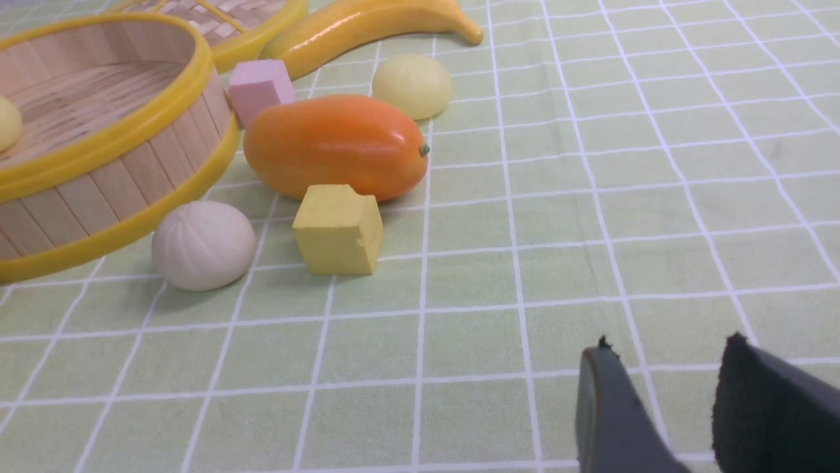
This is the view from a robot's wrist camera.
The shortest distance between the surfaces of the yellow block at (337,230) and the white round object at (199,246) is 3.2 cm.
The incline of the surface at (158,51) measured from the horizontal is 87°.
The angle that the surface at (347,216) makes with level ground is 1°.
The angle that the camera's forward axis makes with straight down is 48°.
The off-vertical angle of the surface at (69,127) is 88°.
